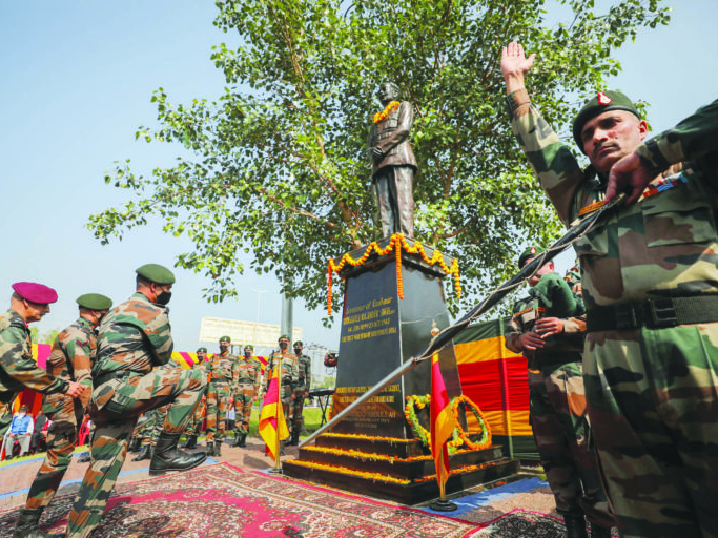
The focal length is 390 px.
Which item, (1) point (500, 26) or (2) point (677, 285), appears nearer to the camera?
(2) point (677, 285)

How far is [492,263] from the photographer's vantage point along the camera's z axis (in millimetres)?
11432

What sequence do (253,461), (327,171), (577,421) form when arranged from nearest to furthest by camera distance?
(577,421) < (253,461) < (327,171)

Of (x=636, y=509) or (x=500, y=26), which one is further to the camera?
(x=500, y=26)

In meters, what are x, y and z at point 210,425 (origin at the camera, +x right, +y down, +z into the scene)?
(-2.91, 3.07, 7.79)

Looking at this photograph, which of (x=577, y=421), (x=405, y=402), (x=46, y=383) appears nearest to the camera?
(x=577, y=421)

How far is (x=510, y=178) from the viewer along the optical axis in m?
8.89

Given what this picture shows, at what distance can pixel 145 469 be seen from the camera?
6146mm

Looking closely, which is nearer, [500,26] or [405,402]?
[405,402]

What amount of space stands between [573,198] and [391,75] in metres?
10.1

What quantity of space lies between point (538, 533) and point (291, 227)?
8.79m

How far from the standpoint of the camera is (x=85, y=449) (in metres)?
9.70

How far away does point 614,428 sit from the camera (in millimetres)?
1211

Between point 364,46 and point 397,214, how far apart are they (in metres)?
5.93

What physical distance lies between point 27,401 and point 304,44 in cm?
1195

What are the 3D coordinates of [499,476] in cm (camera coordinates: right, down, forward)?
(171, 252, 475)

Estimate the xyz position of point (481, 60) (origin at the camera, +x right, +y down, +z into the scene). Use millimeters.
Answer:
(3240, -5487, 10296)

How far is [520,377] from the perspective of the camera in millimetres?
6310

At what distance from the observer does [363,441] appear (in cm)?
469

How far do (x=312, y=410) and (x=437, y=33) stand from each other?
946 inches

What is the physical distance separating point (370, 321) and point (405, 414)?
1373mm

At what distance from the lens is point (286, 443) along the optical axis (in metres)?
9.41

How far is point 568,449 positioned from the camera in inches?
110
